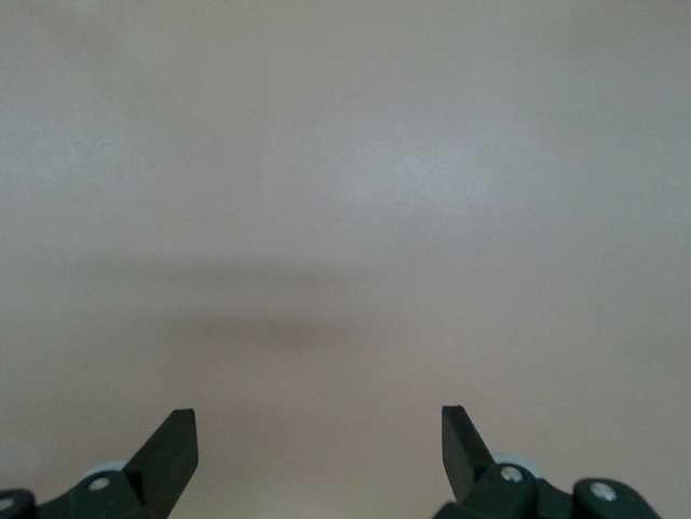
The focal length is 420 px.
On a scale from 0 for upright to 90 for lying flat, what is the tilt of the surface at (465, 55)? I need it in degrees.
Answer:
90°
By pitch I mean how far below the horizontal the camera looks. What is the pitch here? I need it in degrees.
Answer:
83°
